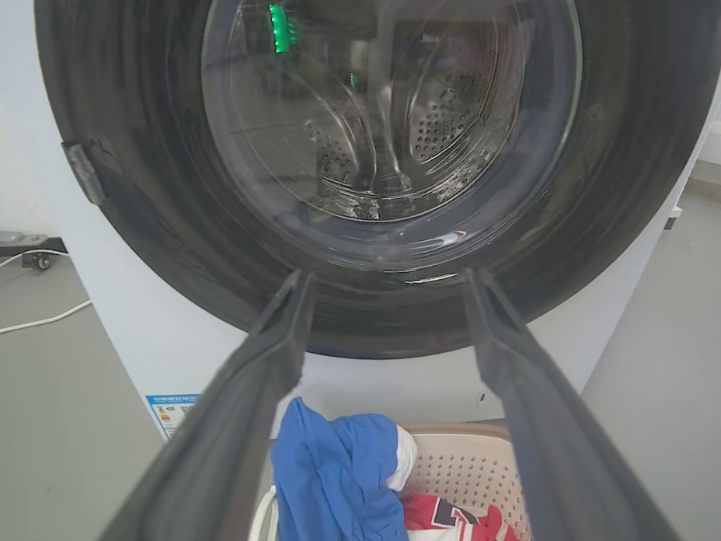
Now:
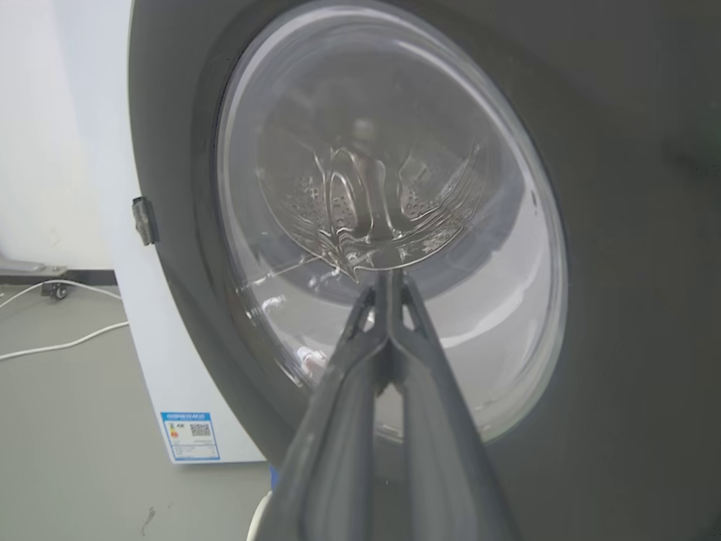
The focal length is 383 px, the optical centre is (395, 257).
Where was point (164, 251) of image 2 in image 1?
[108, 208]
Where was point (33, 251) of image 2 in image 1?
[9, 219]
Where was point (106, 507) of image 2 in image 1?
[99, 497]
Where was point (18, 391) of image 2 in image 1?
[1, 372]
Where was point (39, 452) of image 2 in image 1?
[25, 438]
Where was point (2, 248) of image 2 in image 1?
out of view
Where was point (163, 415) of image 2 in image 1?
[149, 398]
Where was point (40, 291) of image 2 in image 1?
[21, 262]
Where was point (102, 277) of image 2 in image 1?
hidden
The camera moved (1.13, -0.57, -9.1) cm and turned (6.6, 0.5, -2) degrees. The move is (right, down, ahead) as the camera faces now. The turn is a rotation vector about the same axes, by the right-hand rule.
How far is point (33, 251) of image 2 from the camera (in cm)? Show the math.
In image 1: (9, 219)
Lens distortion: too large to triangulate
Depth ≈ 99.8 cm
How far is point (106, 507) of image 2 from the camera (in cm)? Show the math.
In image 1: (99, 497)
Lens distortion: too large to triangulate
Depth ≈ 54.9 cm
